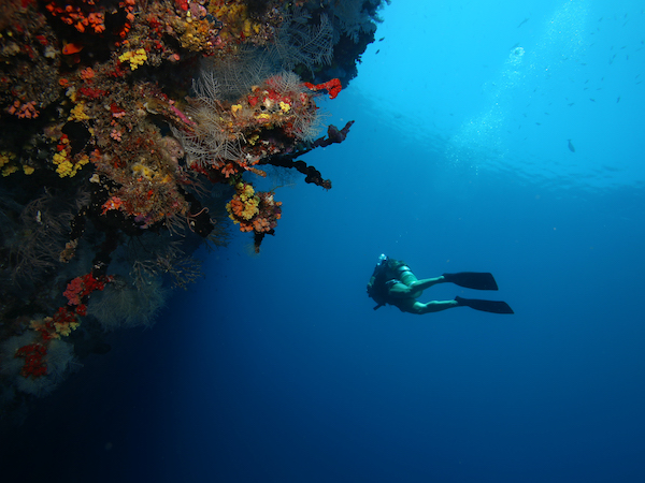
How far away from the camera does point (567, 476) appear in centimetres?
3747

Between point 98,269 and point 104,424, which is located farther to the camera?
point 104,424

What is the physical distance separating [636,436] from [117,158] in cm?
6448

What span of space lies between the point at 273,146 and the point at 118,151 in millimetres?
1548

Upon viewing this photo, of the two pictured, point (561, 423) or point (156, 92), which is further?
point (561, 423)

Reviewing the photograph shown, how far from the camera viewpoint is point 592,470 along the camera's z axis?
3906 cm

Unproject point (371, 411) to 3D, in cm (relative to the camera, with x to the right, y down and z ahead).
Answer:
(715, 2561, 4342)

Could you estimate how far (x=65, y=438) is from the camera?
9853 mm

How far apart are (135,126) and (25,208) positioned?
6.98 ft

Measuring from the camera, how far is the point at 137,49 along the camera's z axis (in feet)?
8.47

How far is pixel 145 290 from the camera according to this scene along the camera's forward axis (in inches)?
200

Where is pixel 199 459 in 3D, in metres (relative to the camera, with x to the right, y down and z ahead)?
(-8.50, 14.96, 19.13)

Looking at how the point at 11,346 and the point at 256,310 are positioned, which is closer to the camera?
the point at 11,346

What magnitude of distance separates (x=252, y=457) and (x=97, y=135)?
29.0 metres

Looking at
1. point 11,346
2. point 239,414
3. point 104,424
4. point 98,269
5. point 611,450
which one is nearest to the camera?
point 98,269

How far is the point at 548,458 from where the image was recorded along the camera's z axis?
39.7 metres

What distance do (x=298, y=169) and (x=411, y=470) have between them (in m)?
41.6

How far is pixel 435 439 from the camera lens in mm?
41931

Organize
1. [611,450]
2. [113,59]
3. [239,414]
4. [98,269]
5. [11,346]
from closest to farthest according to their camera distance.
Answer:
[113,59]
[98,269]
[11,346]
[239,414]
[611,450]

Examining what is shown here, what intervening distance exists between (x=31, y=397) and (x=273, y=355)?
42.7 metres

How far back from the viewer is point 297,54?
4.80 metres

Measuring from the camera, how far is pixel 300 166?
3.06 meters

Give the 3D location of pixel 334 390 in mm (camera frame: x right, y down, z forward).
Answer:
(1745, 23564, 45418)
